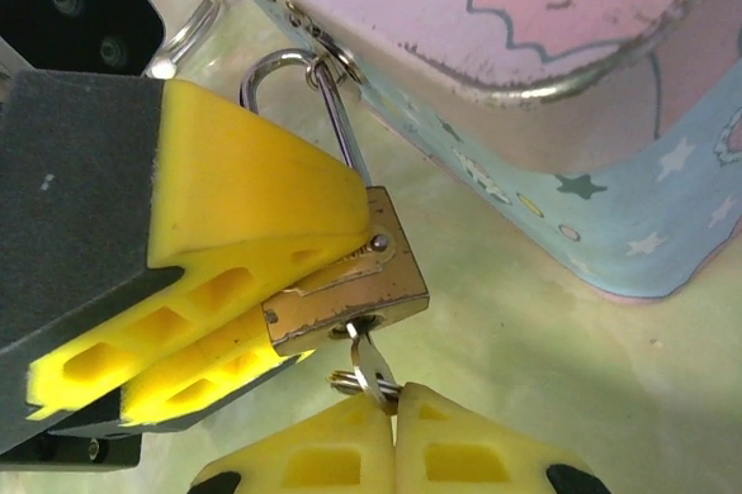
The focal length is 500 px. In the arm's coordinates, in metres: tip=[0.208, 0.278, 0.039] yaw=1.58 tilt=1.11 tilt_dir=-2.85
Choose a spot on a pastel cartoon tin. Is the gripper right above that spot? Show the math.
Pastel cartoon tin: at (571, 69)
Where the gripper would land: (393, 414)
Gap right in the picture ≈ 0.048 m
Gap up in the picture ≈ 0.017 m
Picture right, in the arm's axes = (cos(yaw), sin(yaw)) = (cos(1.58), sin(1.58)) = (-0.009, 1.000)
Picture up, in the arm's axes = (-sin(yaw), cos(yaw)) = (-1.000, -0.009)
Move = gap right × picture right + gap up × picture up = 0.048 × (-0.009, 1.000) + 0.017 × (-1.000, -0.009) = (-0.017, 0.048) m
New position = tip + move = (0.208, 0.278) + (-0.017, 0.048) = (0.191, 0.326) m
Length of the move = √((-0.017)² + 0.048²) = 0.051 m
Lined up (within 0.02 m)? 0.051 ≥ 0.02, so no
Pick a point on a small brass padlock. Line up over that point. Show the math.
Small brass padlock: at (355, 281)
Where the gripper would land: (393, 414)
Gap right in the picture ≈ 0.003 m
Gap up in the picture ≈ 0.019 m
Picture right, in the arm's axes = (cos(yaw), sin(yaw)) = (cos(1.58), sin(1.58)) = (-0.009, 1.000)
Picture up, in the arm's axes = (-sin(yaw), cos(yaw)) = (-1.000, -0.009)
Move = gap right × picture right + gap up × picture up = 0.003 × (-0.009, 1.000) + 0.019 × (-1.000, -0.009) = (-0.019, 0.003) m
New position = tip + move = (0.208, 0.278) + (-0.019, 0.003) = (0.189, 0.281) m
Length of the move = √((-0.019)² + 0.003²) = 0.019 m
Already lined up (within 0.02 m)? 0.019 < 0.02, so yes
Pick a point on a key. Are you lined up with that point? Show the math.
Key: at (371, 362)
Where the gripper would land: (393, 414)
Gap right in the picture ≈ 0.001 m
Gap up in the picture ≈ 0.007 m
Picture right, in the arm's axes = (cos(yaw), sin(yaw)) = (cos(1.58), sin(1.58)) = (-0.009, 1.000)
Picture up, in the arm's axes = (-sin(yaw), cos(yaw)) = (-1.000, -0.009)
Move = gap right × picture right + gap up × picture up = 0.001 × (-0.009, 1.000) + 0.007 × (-1.000, -0.009) = (-0.007, 0.001) m
New position = tip + move = (0.208, 0.278) + (-0.007, 0.001) = (0.201, 0.279) m
Length of the move = √((-0.007)² + 0.001²) = 0.007 m
Lined up (within 0.02 m)? 0.007 < 0.02, so yes
